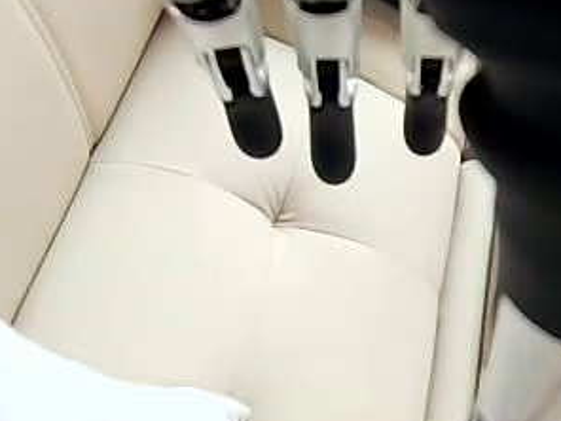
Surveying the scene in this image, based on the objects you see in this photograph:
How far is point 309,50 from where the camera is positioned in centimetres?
16.2

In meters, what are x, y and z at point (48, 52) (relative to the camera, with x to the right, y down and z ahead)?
(-0.177, -0.122, 0.518)

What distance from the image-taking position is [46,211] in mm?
525

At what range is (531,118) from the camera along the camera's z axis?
6.1 centimetres

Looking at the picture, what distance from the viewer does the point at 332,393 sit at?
1.661ft

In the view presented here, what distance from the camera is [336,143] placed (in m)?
0.185

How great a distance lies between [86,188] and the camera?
1.774 feet

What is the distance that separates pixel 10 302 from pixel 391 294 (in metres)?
0.332

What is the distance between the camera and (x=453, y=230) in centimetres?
66.9

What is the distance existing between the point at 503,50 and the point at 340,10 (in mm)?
92

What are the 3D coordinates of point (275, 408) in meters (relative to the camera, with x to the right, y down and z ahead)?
(-0.003, 0.168, 0.484)

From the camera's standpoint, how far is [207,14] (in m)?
0.139

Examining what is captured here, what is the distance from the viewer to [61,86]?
53.6 centimetres

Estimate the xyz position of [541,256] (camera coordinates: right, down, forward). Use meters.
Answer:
(0.032, 0.006, 0.067)

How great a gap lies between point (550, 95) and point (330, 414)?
1.572ft
